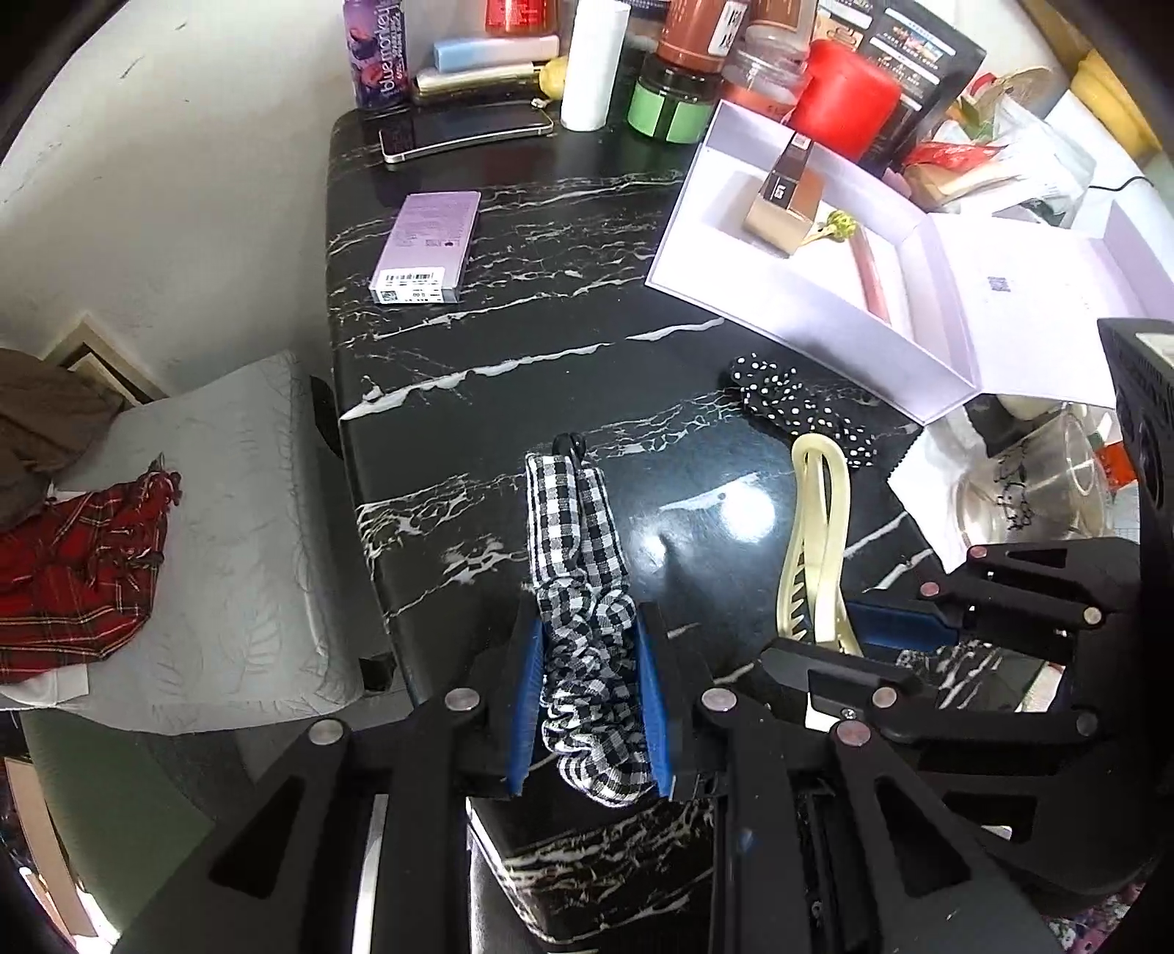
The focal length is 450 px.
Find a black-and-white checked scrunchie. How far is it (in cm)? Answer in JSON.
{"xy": [593, 726], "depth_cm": 10.0}
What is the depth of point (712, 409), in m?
0.228
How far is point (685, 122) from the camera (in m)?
0.275
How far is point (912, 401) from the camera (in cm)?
23.9
